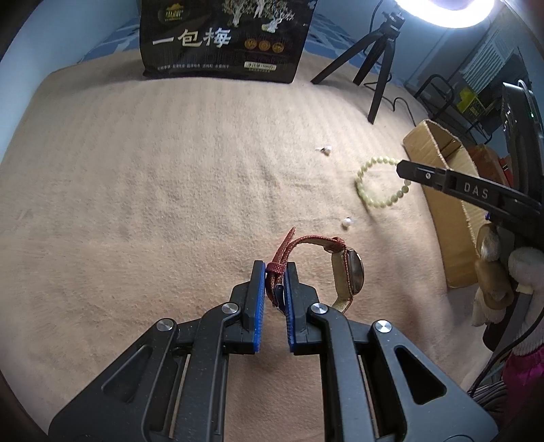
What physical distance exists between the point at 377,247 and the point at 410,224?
0.246 feet

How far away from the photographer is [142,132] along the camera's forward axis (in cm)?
18.4

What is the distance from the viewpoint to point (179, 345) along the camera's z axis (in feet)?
0.191

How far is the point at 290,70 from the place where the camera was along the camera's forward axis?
0.869ft

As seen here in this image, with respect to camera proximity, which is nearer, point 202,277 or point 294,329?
point 294,329

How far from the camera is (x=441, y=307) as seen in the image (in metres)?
0.190

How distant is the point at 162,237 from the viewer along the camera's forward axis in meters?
0.151

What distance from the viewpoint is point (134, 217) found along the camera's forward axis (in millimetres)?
150

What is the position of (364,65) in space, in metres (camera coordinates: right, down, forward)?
(0.181, -0.292, 0.304)

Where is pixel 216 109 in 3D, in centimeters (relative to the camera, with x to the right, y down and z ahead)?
(-6.7, -12.5, 22.2)

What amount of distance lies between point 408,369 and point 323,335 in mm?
34

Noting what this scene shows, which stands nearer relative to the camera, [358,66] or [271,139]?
[271,139]

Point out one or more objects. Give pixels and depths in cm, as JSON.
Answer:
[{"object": "black snack bag", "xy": [224, 41], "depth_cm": 21.1}, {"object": "tripod", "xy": [386, 69], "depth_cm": 24.0}, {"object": "watch", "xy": [350, 272], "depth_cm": 11.7}]

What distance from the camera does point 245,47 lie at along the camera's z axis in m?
0.224

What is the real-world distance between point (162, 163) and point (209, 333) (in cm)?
16.8

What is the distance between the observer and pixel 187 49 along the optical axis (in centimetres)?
20.8

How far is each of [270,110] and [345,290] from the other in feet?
0.731

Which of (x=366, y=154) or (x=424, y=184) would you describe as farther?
(x=366, y=154)
